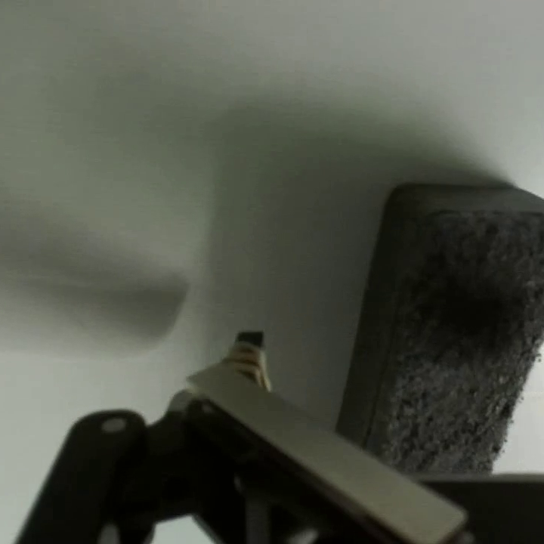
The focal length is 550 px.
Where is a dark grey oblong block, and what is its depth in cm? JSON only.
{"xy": [476, 250], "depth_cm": 14.4}
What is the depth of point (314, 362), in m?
0.18
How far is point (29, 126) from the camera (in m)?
0.13
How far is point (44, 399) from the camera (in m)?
0.16
